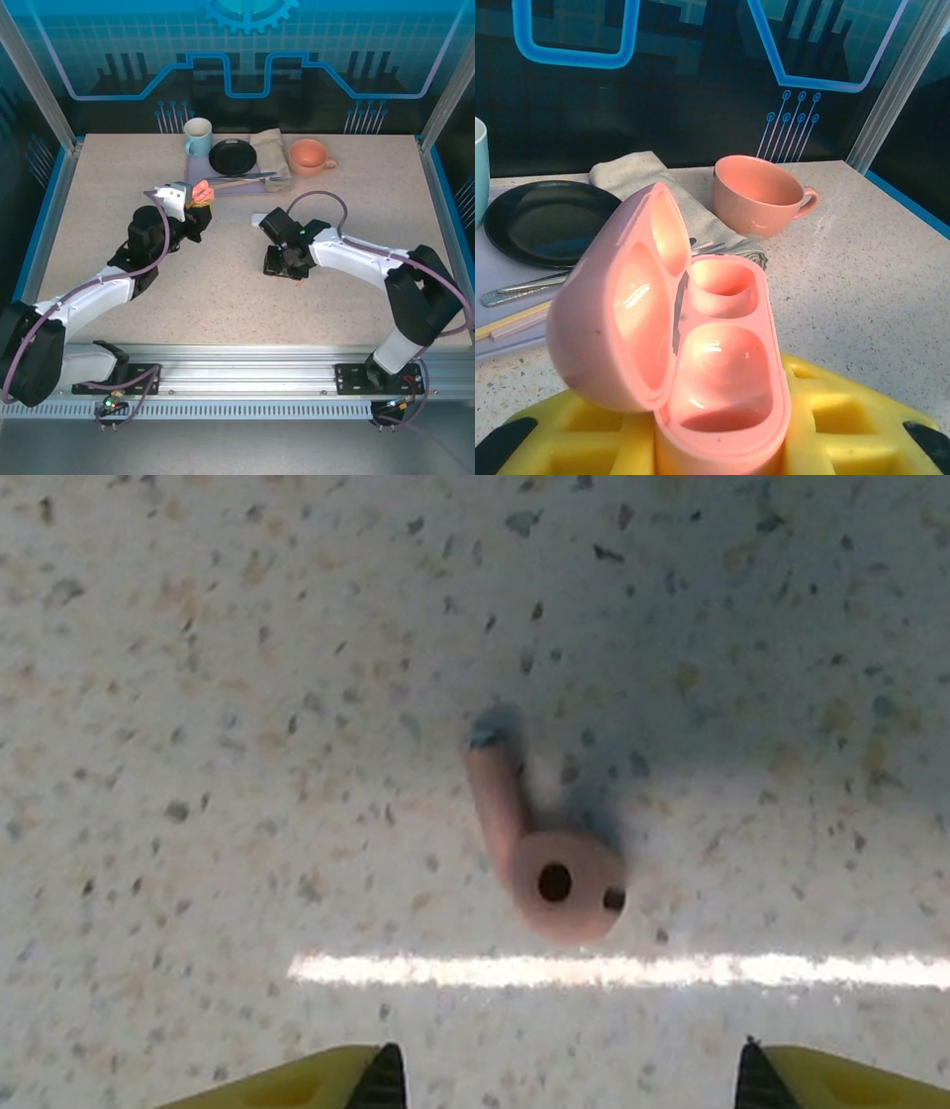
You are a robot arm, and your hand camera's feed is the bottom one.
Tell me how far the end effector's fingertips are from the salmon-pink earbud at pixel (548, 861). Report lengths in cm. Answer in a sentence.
The straight-line distance between the gripper tips and the salmon-pink earbud at pixel (548, 861) is 4.3 centimeters.
